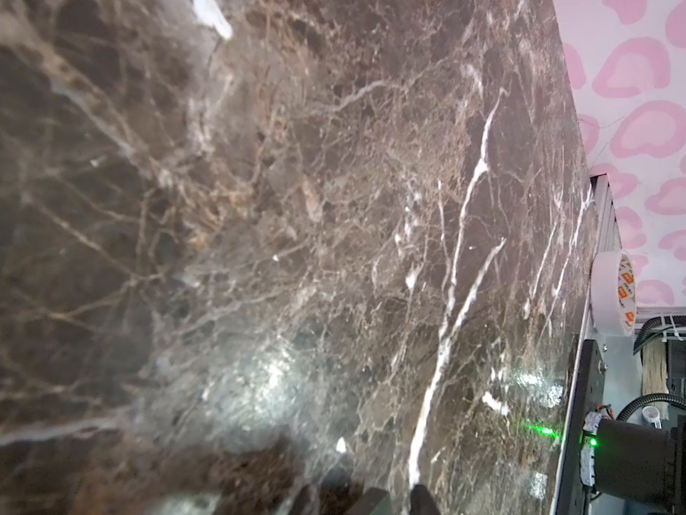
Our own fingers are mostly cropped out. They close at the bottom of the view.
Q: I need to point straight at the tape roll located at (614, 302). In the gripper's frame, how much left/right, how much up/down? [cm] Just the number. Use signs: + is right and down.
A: (+27.2, +7.9)
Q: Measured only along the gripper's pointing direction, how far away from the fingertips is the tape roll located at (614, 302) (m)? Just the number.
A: 0.269
